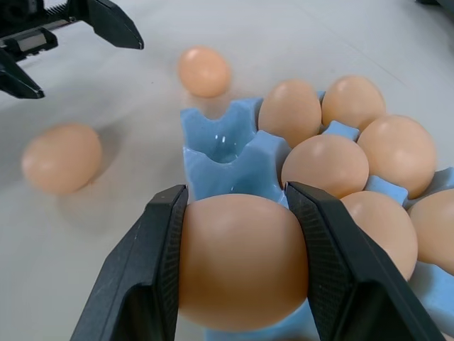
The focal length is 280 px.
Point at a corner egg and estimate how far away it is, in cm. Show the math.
Location: (243, 257)
Opposite edges: (180, 261), (307, 264)
Apparent size = √((307 - 180)² + (264 - 261)²) = 127 px
Physical size ≈ 3.5 cm
Depth = focal length × physical size / apparent size = 280 × 3.5 / 127 = 7.7 cm
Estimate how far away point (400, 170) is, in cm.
13.3
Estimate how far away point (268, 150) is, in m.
0.150
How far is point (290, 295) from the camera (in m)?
0.074
